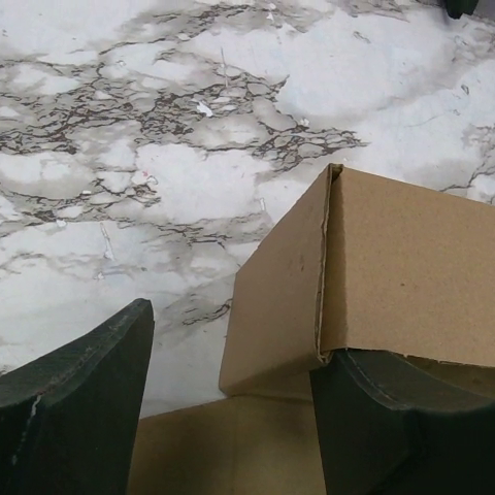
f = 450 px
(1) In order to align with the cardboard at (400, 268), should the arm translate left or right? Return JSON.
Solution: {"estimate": "right"}
